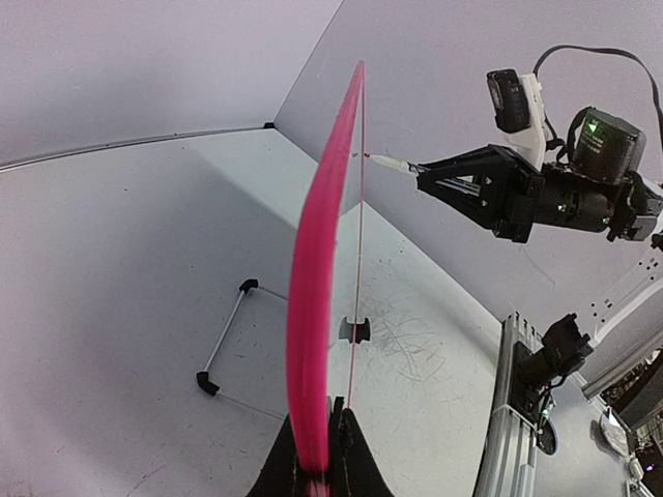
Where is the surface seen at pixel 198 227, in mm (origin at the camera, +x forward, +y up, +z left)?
(454, 20, 167)

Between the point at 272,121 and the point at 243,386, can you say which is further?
the point at 272,121

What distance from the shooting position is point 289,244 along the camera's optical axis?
52.8cm

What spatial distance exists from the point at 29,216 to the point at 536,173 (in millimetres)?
524

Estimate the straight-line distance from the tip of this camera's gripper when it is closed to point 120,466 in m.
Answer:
0.23

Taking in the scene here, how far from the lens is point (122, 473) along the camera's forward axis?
0.663ft

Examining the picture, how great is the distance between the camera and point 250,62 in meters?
0.64

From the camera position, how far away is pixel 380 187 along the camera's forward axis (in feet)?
2.56

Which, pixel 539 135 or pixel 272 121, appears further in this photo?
pixel 272 121

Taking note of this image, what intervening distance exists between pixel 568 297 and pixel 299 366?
803mm

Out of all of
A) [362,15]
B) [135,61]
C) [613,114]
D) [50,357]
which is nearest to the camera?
[50,357]

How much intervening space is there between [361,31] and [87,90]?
0.57 metres

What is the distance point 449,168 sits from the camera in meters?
0.29

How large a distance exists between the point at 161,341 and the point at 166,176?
0.28 metres

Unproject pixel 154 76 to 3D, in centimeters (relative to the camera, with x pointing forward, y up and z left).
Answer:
(48.7, 27.1, 27.3)

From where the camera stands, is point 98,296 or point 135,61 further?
point 135,61

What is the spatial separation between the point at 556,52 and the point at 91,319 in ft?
2.75

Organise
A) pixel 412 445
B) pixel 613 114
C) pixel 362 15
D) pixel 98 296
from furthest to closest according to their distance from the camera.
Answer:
pixel 362 15 → pixel 613 114 → pixel 412 445 → pixel 98 296

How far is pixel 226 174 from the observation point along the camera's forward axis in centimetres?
57.9

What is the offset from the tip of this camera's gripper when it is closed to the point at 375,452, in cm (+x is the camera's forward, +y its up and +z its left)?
(23.6, -17.4, -5.6)

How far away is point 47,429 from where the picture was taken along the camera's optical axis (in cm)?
19.0

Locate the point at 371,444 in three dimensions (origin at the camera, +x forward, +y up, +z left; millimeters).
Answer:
(337, -219, -53)

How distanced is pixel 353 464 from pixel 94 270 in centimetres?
35.6

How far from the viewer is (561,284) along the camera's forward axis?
0.64 metres

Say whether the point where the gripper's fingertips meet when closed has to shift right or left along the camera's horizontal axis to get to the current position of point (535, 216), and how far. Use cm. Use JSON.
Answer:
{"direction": "right", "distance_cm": 19.7}

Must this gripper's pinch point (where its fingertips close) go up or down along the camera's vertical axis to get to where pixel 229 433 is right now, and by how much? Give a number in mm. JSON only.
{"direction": "down", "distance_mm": 120}

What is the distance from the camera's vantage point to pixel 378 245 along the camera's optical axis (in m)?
0.66
